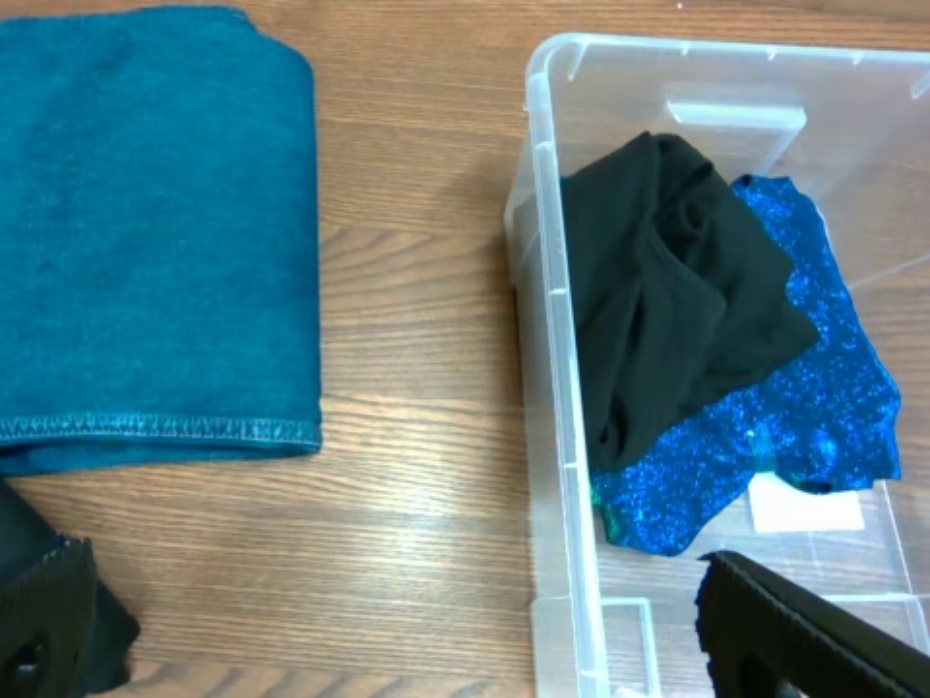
Q: Forward gap along the approach axis between gripper tips and the blue denim cloth @ (x=123, y=243)? Tell me briefly.
A: Still 27.8 cm.
Q: Measure how far the shiny blue-green cloth @ (x=803, y=427) is from the gripper's fingertips. Tell me briefly.
A: 36.1 cm from the fingertips.
Q: Left or right of the claw is the blue denim cloth @ (x=123, y=243)? Answer in a sentence.
A: I'd say left.
